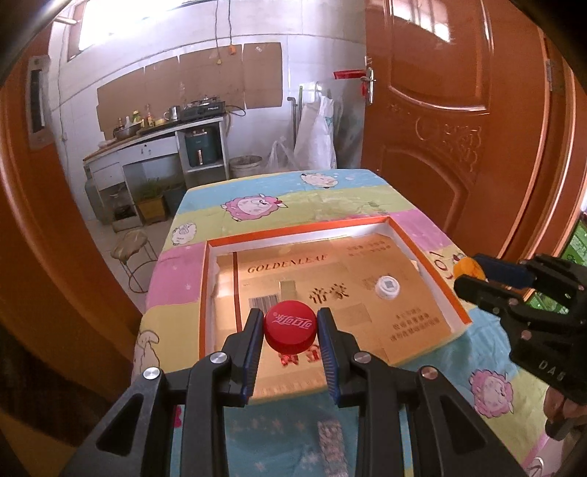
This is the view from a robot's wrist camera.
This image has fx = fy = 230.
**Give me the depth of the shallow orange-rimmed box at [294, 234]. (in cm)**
34.0 centimetres.

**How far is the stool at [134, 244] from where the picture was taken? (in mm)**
1011 millimetres.

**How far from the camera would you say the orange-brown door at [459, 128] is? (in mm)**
446 millimetres.

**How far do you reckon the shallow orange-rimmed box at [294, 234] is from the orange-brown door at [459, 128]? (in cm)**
61.0 centimetres.

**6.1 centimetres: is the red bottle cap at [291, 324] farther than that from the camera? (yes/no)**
Yes.

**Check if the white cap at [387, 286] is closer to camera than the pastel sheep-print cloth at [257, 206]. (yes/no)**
Yes.

